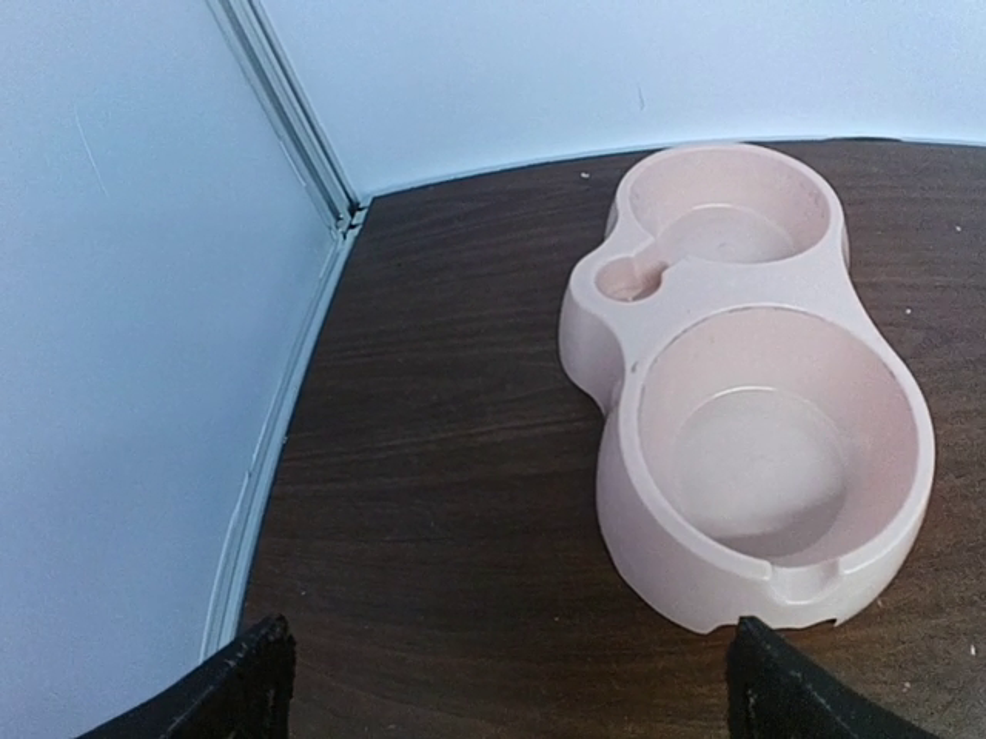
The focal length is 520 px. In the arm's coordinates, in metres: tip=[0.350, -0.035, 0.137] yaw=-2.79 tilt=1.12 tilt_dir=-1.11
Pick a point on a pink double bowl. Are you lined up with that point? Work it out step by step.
Pink double bowl: pixel (764, 473)
Where the gripper would land, going straight down: (579, 696)
Offset right in the picture ≈ 0.096 m
Offset up in the picture ≈ 0.090 m
Picture right, in the arm's axes = (cos(yaw), sin(yaw)) = (cos(-2.79), sin(-2.79)) = (-0.939, -0.344)
Picture up, in the arm's axes = (-sin(yaw), cos(yaw)) = (0.344, -0.939)
Move = offset right × picture right + offset up × picture up = 0.096 × (-0.939, -0.344) + 0.090 × (0.344, -0.939) = (-0.059, -0.118) m
Goal = tip + move = (0.350, -0.035) + (-0.059, -0.118) = (0.291, -0.153) m
Distance to move = √((-0.059)² + (-0.118)²) = 0.132 m
Lined up (within 0.02 m)? 0.132 ≥ 0.02, so no
